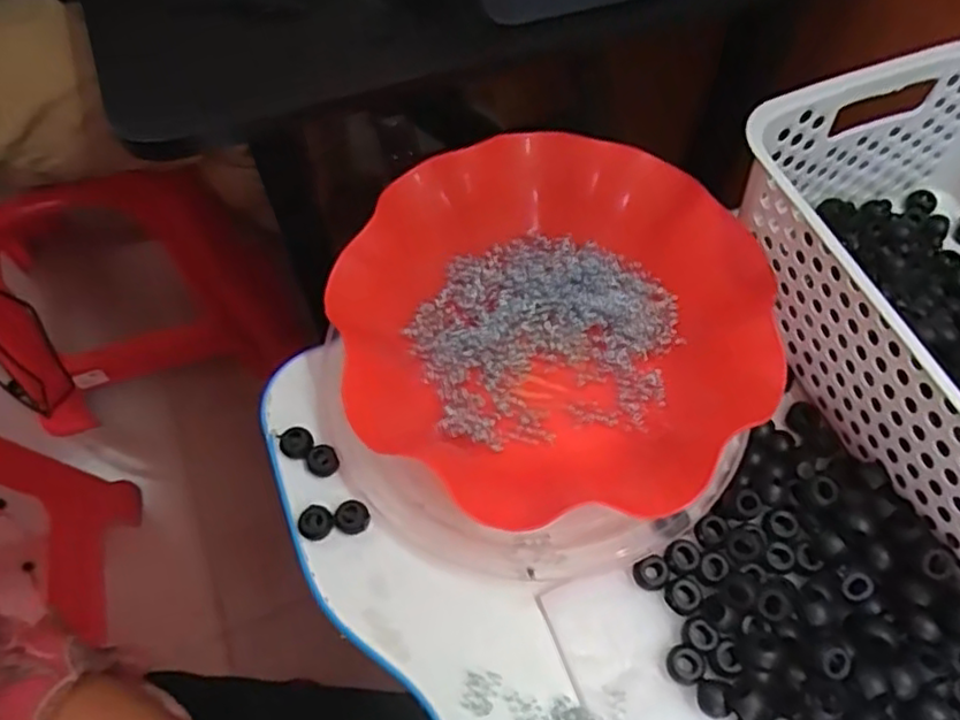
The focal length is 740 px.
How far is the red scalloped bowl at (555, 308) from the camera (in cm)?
39.9
